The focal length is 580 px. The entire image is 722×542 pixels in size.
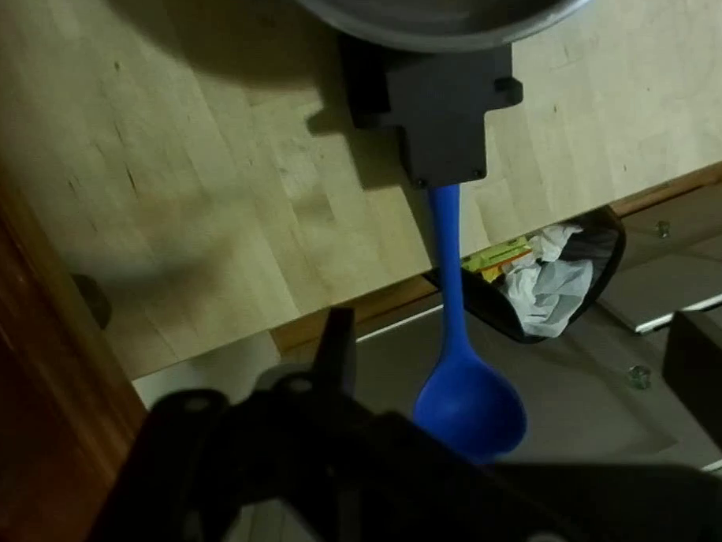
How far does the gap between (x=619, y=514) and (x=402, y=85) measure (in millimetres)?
266

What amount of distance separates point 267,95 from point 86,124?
0.356ft

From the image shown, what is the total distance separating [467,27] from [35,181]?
0.276 meters

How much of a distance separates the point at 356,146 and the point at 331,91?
0.037 m

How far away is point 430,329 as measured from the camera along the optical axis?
3.432 feet

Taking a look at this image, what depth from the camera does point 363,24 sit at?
9.42 inches

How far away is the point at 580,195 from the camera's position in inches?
15.44

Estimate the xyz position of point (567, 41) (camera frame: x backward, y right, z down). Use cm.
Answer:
(-36.0, 13.2, -14.6)

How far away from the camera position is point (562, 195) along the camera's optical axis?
1.284 ft

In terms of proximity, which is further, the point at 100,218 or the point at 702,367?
the point at 100,218

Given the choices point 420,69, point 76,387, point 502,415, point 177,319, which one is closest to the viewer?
point 76,387

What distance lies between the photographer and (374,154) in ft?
1.235

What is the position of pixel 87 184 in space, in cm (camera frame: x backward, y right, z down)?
(-36.8, -16.7, -5.3)

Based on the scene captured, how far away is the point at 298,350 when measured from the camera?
1.378m

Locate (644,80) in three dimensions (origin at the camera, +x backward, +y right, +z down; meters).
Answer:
(-0.370, 0.187, -0.126)

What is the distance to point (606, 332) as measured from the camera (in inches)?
37.36

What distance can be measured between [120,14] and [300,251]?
172mm

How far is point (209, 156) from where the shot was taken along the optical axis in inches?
14.49

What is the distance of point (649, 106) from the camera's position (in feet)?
1.233

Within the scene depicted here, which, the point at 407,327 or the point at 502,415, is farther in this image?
the point at 407,327

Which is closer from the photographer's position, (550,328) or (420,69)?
(420,69)

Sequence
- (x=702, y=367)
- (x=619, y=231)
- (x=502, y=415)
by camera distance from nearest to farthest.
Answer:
1. (x=702, y=367)
2. (x=502, y=415)
3. (x=619, y=231)

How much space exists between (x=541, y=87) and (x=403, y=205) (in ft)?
0.383
